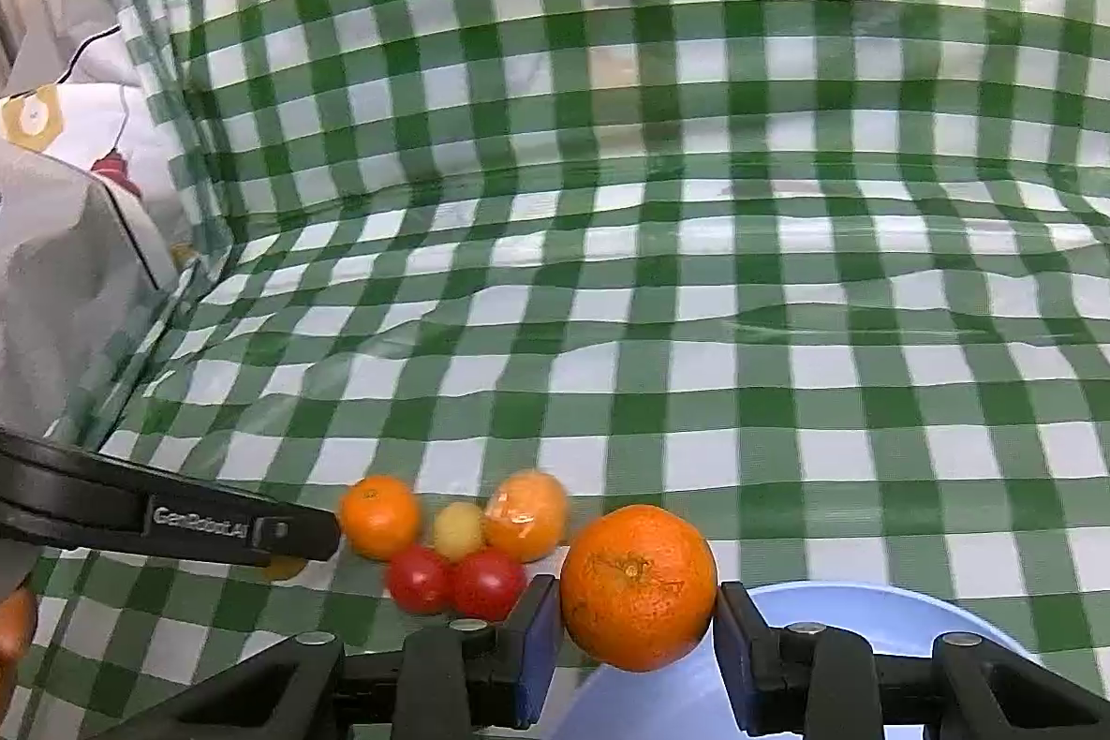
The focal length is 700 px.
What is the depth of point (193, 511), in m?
0.14
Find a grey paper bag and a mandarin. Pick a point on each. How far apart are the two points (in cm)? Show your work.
Grey paper bag: at (55, 252), depth ≈ 33.9 cm
Mandarin: at (640, 585), depth ≈ 13.2 cm
Gap across the image ≈ 42.2 cm
Depth gap = 33.9 - 13.2 = 20.7 cm
Distance = √(gap across the image² + depth gap²) = √(42.2² + 20.7²) = 47.0 cm
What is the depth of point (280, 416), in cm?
36.3
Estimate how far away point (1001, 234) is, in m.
0.40
